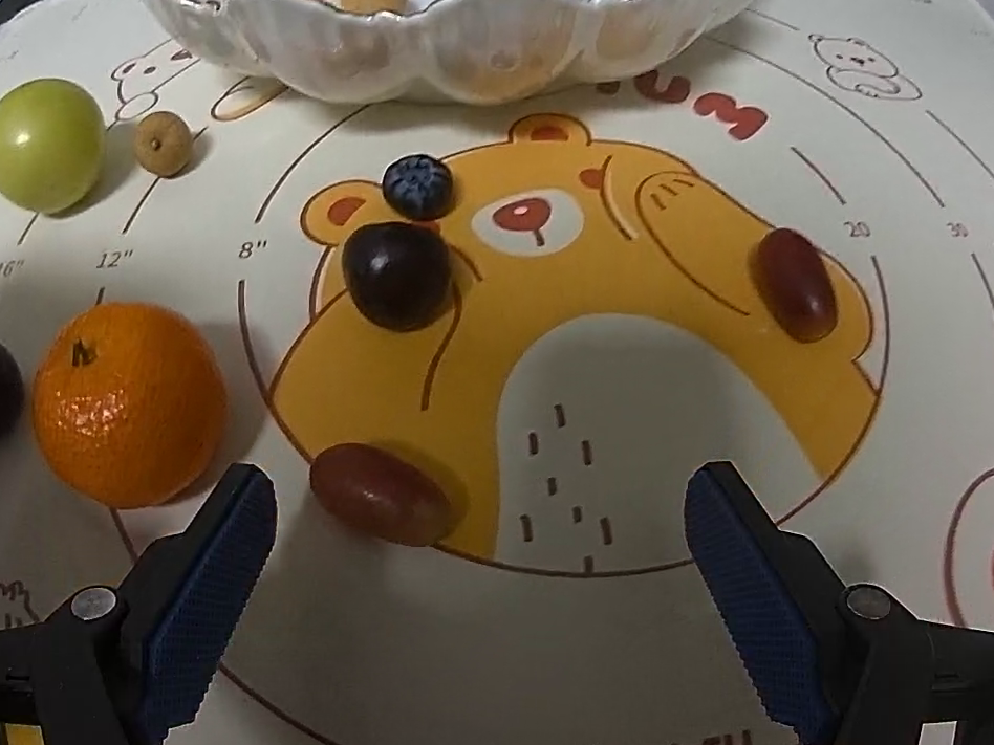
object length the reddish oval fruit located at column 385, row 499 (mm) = 32
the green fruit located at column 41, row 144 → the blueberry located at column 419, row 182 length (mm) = 129
